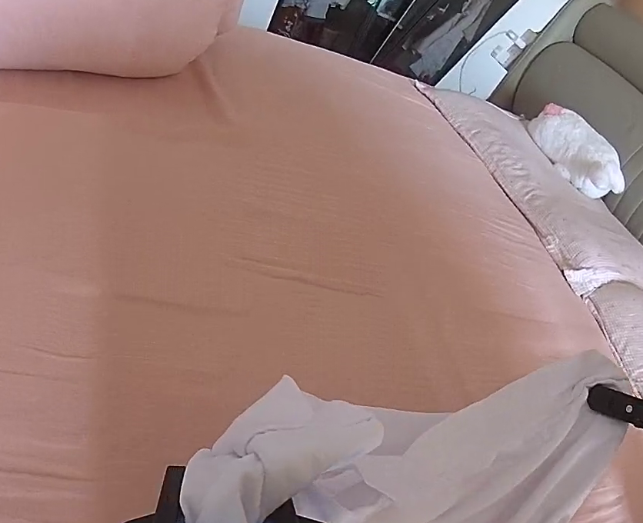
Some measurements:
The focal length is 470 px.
In camera coordinates, the point at [473, 147] has a depth of 38.6 in.
In camera coordinates, the point at [391, 404] has a depth of 13.4 in.
In camera coordinates, the point at [449, 160] has a depth of 33.4 in.
In camera coordinates, the point at [395, 22] has a depth of 74.6 in.
